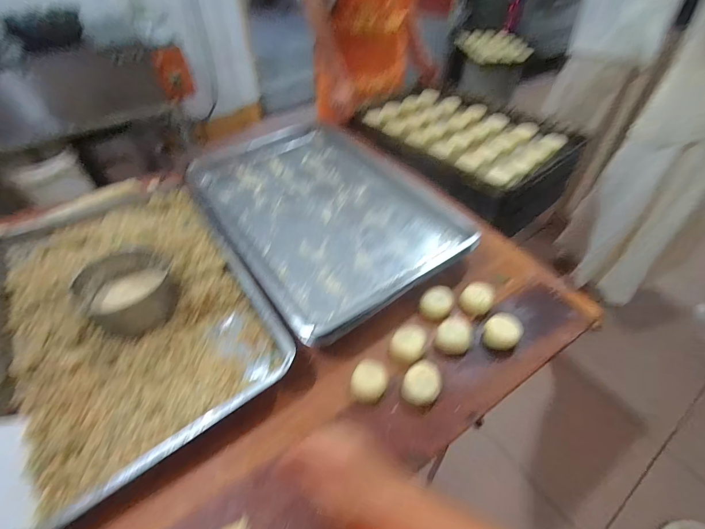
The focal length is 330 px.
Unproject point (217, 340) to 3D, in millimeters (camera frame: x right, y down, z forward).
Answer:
(-227, 127, 559)

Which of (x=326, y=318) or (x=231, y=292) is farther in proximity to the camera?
(x=231, y=292)

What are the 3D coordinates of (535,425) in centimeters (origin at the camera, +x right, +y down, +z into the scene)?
(59.3, 52.4, 108.2)

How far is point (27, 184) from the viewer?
4.800 feet

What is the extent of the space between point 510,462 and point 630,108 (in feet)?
4.274

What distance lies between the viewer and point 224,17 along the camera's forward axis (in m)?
1.910

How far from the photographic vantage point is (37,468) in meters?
0.435

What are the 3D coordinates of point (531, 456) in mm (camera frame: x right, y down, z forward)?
(567, 609, 1053)

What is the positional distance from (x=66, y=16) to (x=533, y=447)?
7.920 ft

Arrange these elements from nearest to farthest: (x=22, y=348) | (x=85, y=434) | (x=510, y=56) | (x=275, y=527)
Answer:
(x=275, y=527)
(x=85, y=434)
(x=22, y=348)
(x=510, y=56)

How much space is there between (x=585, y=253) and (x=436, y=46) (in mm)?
1993

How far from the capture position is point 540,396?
1106 mm

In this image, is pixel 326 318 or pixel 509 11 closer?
pixel 326 318

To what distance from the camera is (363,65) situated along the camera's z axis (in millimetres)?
1020

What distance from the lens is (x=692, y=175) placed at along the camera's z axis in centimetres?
84.0

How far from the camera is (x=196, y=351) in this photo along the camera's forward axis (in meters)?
0.544

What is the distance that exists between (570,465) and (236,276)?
1126mm

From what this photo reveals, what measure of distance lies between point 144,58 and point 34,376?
179.0cm

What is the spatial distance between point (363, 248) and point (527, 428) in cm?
88.8

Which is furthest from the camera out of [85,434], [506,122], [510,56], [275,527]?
[510,56]

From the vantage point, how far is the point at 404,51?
1.088 metres

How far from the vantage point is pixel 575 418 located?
41.25 inches

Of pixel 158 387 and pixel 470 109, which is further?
pixel 470 109
